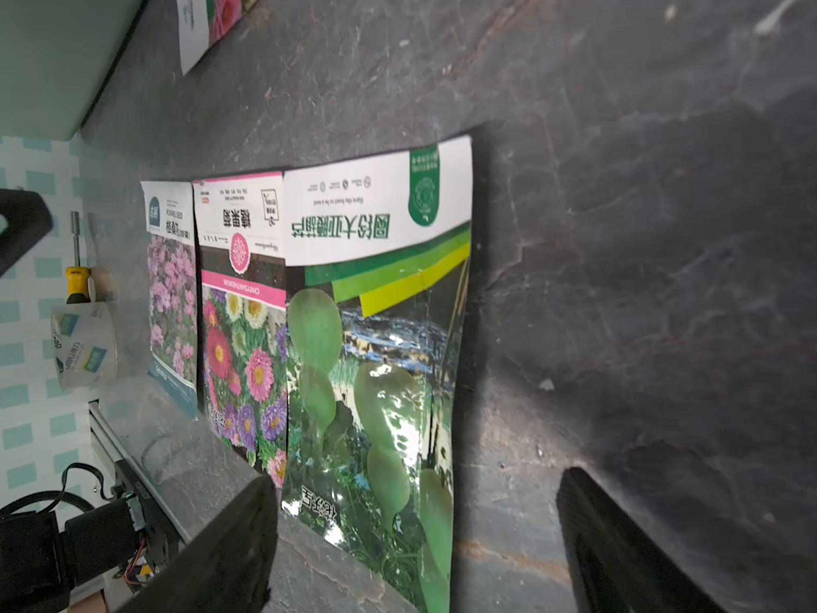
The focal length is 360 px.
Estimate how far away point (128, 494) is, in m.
0.417
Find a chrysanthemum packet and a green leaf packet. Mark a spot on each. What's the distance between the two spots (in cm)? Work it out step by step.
Chrysanthemum packet: at (237, 202), depth: about 22.2 cm
Green leaf packet: at (375, 213), depth: about 14.9 cm
Difference in the image plane: about 9.7 cm
Depth difference = 22.2 - 14.9 = 7.3 cm
Distance = sqrt(difference in the image plane^2 + depth difference^2) = sqrt(9.7^2 + 7.3^2) = 12.1 cm
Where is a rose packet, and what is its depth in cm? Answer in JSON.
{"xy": [165, 196], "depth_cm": 29.7}
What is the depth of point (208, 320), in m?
0.267
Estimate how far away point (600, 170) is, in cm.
9.7
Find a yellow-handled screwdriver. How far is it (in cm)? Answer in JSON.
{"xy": [77, 273], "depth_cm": 51.3}
